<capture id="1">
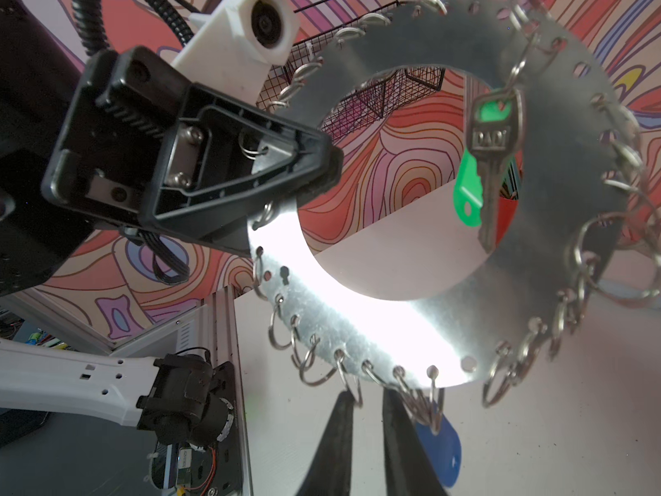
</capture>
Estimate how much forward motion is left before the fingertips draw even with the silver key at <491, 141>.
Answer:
0.039 metres.
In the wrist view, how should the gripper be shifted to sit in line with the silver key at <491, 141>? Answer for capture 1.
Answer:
Right 0.046 metres, then up 0.075 metres.
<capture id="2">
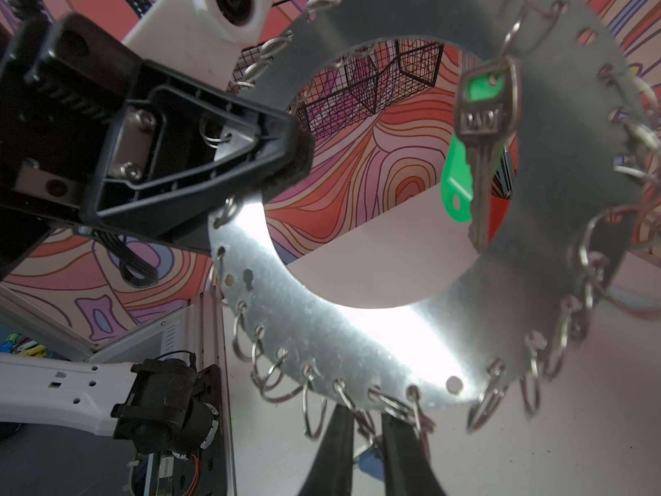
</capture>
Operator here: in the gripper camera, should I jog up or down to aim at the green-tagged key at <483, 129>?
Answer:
Up.
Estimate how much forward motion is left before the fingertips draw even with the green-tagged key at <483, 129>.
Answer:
0.027 metres.
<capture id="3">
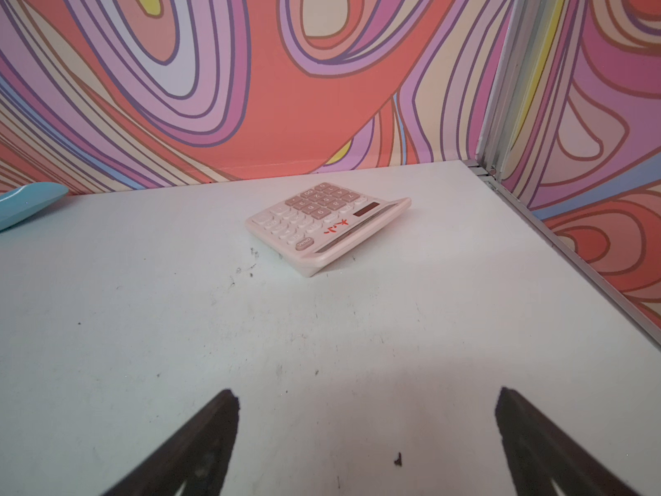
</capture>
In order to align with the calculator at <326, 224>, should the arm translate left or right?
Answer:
Left.
